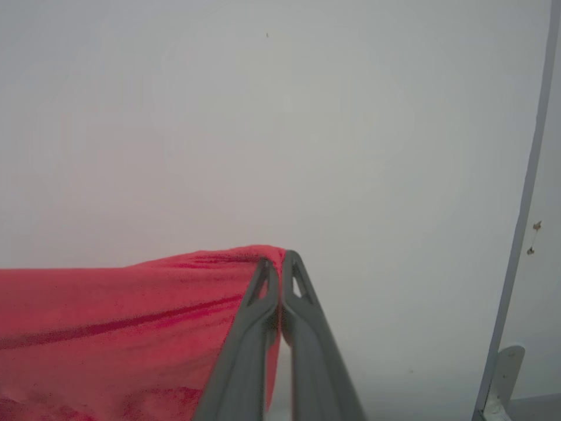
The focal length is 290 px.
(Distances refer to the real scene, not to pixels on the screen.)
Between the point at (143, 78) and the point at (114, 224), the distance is 203 mm.
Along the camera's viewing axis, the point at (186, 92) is 371 mm out.
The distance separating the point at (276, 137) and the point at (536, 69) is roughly 328 mm.
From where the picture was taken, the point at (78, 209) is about 391 mm away.
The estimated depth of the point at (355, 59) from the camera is 350 mm.
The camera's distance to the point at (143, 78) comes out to 376 mm.
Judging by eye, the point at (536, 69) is 346 mm from the camera.
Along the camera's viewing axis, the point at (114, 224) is 394 mm out.
